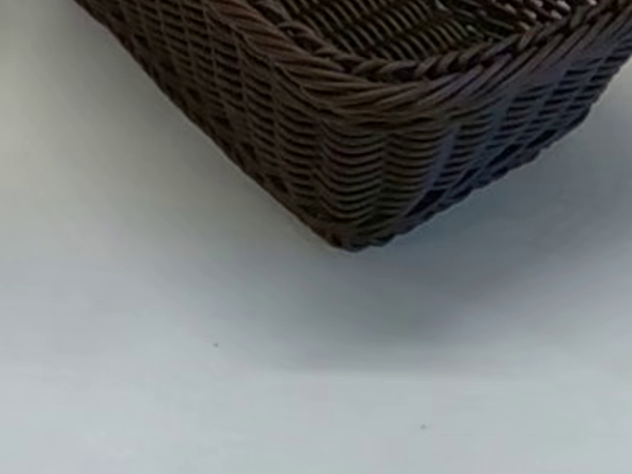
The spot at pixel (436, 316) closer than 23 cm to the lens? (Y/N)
N
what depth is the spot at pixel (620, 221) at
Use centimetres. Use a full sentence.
Seen from the camera, the spot at pixel (620, 221) lies at a depth of 39.7 cm.
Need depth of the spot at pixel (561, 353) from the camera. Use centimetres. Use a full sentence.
From the lens, the spot at pixel (561, 353) is about 34.9 cm away.
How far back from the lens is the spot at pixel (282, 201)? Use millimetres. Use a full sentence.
In this image, the depth of the spot at pixel (282, 201) is roughly 386 mm.
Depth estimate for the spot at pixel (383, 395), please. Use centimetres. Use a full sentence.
The z-distance from the camera to the spot at pixel (383, 395) is 33.1 cm.
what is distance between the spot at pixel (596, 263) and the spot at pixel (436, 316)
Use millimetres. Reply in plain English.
Straight-line distance, the spot at pixel (596, 263) to the spot at pixel (436, 316): 67 mm.
